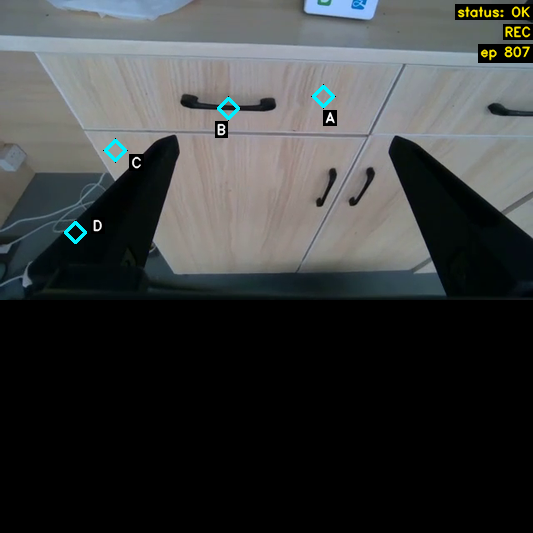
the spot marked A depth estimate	39 centimetres
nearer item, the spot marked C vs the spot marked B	The spot marked B
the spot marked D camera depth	7 centimetres
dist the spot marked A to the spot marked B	13 centimetres
